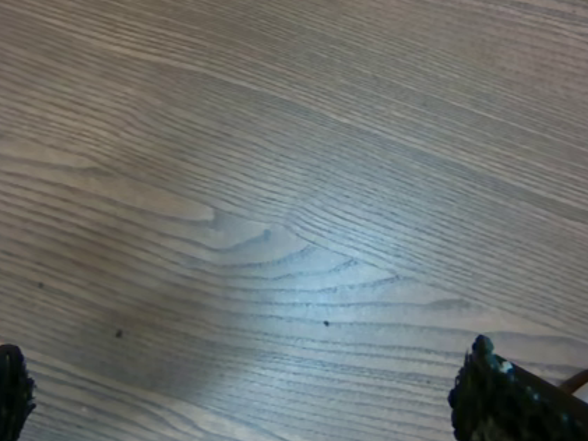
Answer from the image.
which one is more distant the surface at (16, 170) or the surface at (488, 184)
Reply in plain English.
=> That would be the surface at (488, 184).
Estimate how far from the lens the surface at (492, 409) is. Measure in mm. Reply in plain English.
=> It's roughly 91 mm from the lens.
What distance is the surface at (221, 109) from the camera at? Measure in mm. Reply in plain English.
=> Roughly 311 mm from the viewpoint.
